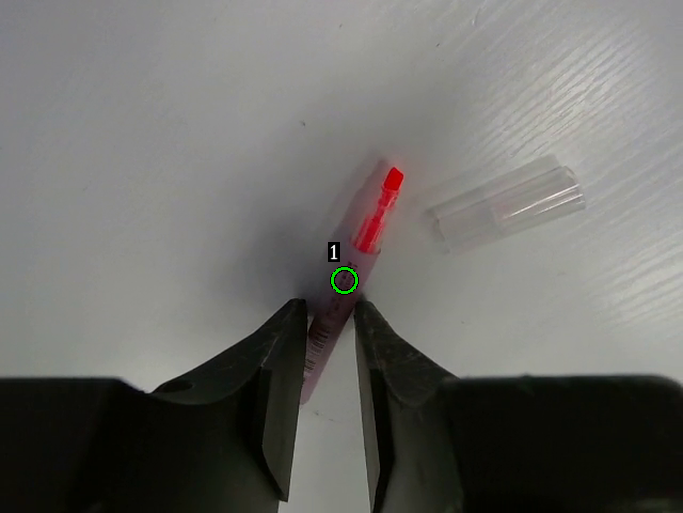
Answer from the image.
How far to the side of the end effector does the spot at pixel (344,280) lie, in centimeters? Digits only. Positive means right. +0.6
